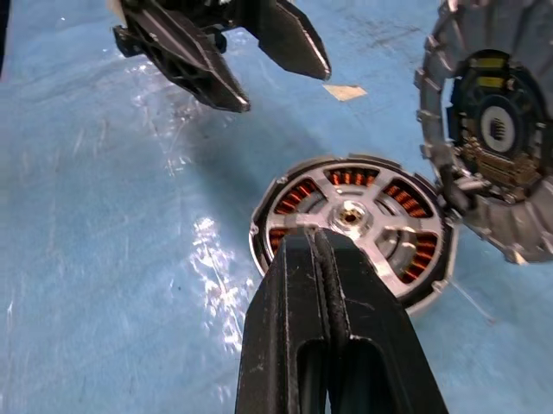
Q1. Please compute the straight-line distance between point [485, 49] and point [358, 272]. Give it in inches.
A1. Approximately 3.2 inches

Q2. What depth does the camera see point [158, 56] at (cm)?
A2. Approximately 15.6 centimeters

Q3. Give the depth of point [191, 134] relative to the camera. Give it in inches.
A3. Approximately 10.3 inches

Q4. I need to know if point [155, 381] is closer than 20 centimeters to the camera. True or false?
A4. True

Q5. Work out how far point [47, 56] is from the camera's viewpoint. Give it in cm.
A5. Approximately 38.3 centimeters

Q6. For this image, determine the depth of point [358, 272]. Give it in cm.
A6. Approximately 7.3 centimeters

